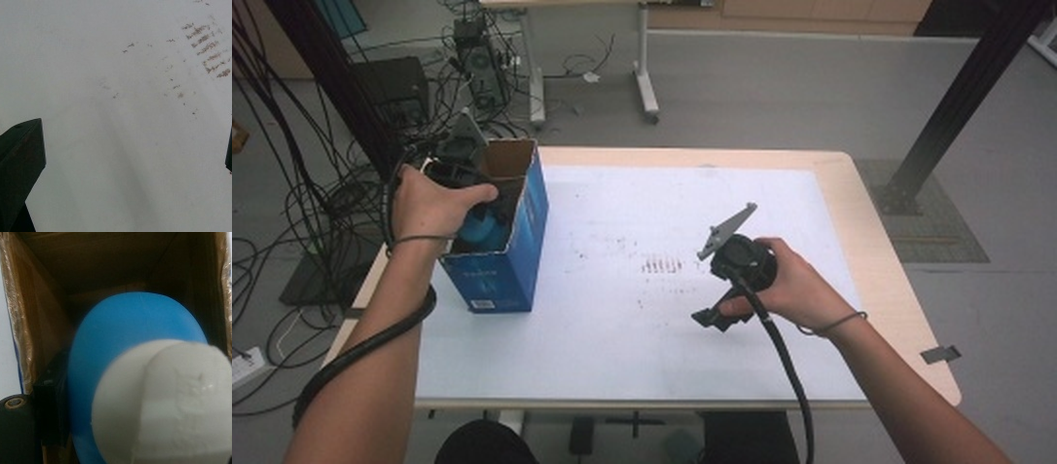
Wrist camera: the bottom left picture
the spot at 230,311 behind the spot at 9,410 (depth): 3cm
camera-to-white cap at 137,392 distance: 6cm
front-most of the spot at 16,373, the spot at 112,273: the spot at 112,273
